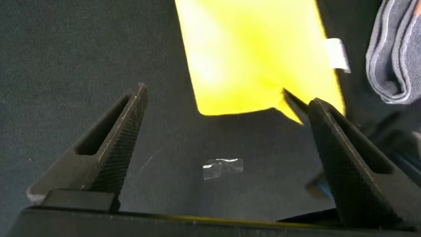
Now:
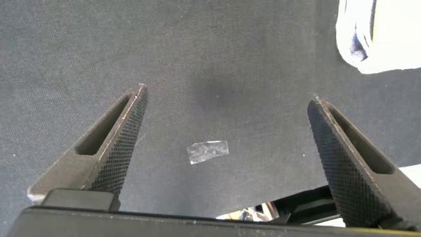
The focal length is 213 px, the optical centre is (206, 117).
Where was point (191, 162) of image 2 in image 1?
[205, 178]
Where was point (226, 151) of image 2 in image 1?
[241, 169]
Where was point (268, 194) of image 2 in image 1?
[277, 213]
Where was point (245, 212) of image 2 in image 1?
hidden
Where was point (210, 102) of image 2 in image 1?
[230, 121]
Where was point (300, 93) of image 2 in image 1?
hidden
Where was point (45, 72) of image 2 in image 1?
[70, 81]
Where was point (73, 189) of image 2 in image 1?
on the gripper
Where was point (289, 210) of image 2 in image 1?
hidden
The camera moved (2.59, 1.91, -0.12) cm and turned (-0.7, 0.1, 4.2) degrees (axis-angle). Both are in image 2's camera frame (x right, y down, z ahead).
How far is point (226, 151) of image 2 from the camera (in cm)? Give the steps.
Same point in image 1: (241, 169)
Lens distortion: small
Without the rotation = (241, 169) rotated by (0.7, -0.1, -4.2) degrees = (244, 164)
Shift in x = 244 - 226 = 18 px
Pixels from centre = 244 - 206 = 38 px
Depth = (focal length * move right - pixels from centre * move ahead) / shift = (213 * 2.59 - 38 * (-0.12)) / 18 = (551.67 - (-4.56)) / 18 = 556.23 / 18 = 30.9 cm
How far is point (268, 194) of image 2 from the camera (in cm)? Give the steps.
Same point in image 1: (277, 213)
Lens distortion: small
Without the rotation = (277, 213) rotated by (0.7, -0.1, -4.2) degrees = (283, 204)
Shift in x = 283 - 268 = 15 px
Pixels from centre = 283 - 206 = 77 px
Depth = (focal length * move right - pixels from centre * move ahead) / shift = (213 * 2.59 - 77 * (-0.12)) / 15 = (551.67 - (-9.24)) / 15 = 560.91 / 15 = 37.4 cm
